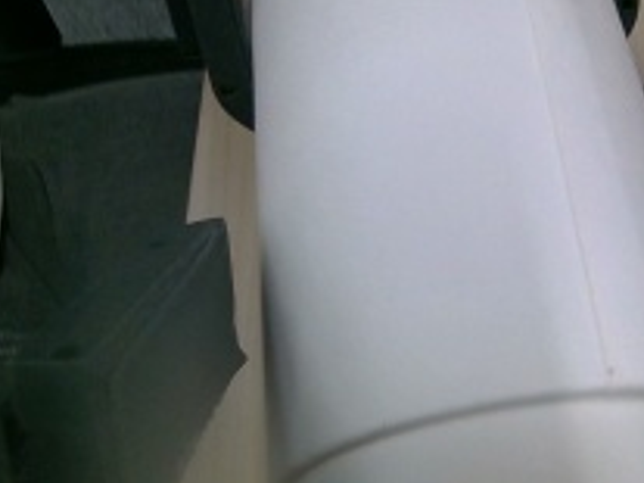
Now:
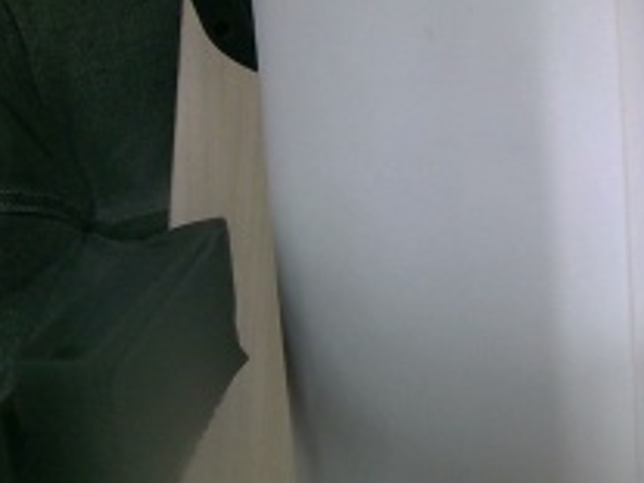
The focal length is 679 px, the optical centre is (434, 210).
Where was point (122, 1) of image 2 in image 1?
[140, 167]
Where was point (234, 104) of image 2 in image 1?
[234, 239]
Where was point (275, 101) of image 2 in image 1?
[262, 172]
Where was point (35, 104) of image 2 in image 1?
[54, 257]
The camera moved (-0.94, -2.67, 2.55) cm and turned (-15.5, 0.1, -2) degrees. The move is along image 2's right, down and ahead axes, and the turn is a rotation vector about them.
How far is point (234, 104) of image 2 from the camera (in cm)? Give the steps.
In image 1: (234, 239)
Lens distortion: small
With the camera's turn undone = (234, 239) rotated by (15.5, -0.1, 2) degrees = (230, 45)
Shift in y = 45 - 104 = -59 px
Pixels from centre = 45 - 210 = -165 px
Depth = (focal length * move down - pixels from centre * move ahead) / shift = (679 * (-2.67) - (-165) * 2.55) / (-59) = (-1812.93 - (-420.75)) / (-59) = -1392.18 / (-59) = 23.6 cm
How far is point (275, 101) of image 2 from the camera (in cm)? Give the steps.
In image 1: (262, 172)
Lens distortion: small
With the camera's turn undone = (262, 172) rotated by (15.5, -0.1, 2) degrees = (256, -26)
Shift in y = -26 - 101 = -127 px
Pixels from centre = -26 - 210 = -236 px
Depth = (focal length * move down - pixels from centre * move ahead) / shift = (679 * (-2.67) - (-236) * 2.55) / (-127) = (-1812.93 - (-601.8)) / (-127) = -1211.13 / (-127) = 9.5 cm
